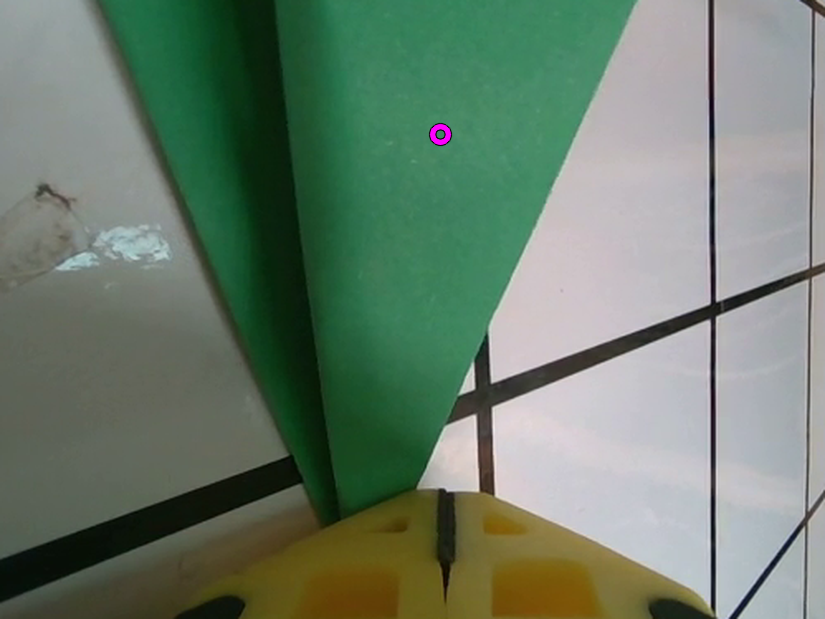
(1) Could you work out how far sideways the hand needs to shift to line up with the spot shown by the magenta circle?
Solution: left 0.1 centimetres
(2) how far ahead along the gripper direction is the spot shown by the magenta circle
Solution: 0.6 centimetres
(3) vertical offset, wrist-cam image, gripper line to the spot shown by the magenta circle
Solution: up 5.5 centimetres
